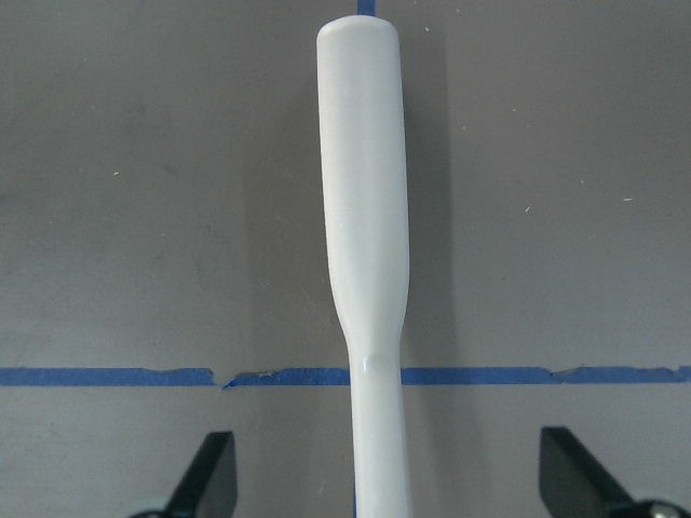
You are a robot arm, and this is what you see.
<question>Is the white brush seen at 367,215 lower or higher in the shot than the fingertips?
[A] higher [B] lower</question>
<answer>[A]</answer>
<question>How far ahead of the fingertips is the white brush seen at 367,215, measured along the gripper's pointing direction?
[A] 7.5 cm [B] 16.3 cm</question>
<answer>[A]</answer>
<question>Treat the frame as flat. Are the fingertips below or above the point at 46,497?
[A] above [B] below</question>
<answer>[A]</answer>
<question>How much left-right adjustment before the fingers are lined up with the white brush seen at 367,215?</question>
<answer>0.4 cm left</answer>
